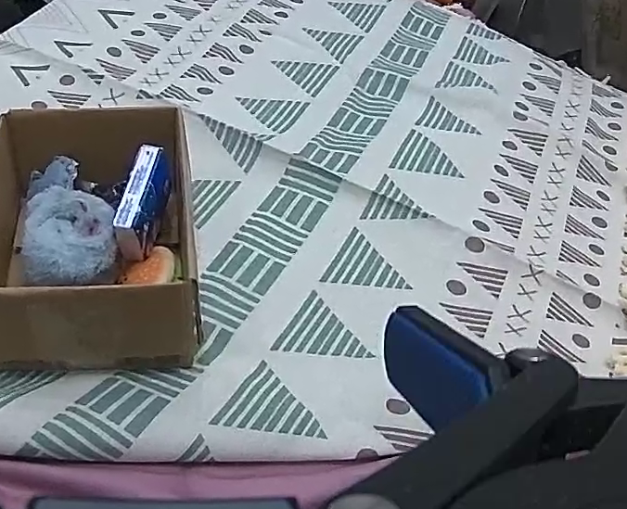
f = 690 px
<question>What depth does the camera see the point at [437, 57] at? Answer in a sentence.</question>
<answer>It's 0.820 metres away.</answer>
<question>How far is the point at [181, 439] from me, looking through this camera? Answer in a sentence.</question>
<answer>It's 0.436 metres away.</answer>
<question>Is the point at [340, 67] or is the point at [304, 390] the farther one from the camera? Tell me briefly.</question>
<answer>Looks like the point at [340, 67].</answer>
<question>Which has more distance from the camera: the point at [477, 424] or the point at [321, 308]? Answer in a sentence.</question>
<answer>The point at [321, 308] sits farther back.</answer>
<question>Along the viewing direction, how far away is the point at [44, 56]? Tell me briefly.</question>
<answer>Depth: 0.706 metres.</answer>
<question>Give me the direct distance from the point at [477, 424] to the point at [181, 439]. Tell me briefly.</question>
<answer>Looks like 0.379 metres.</answer>
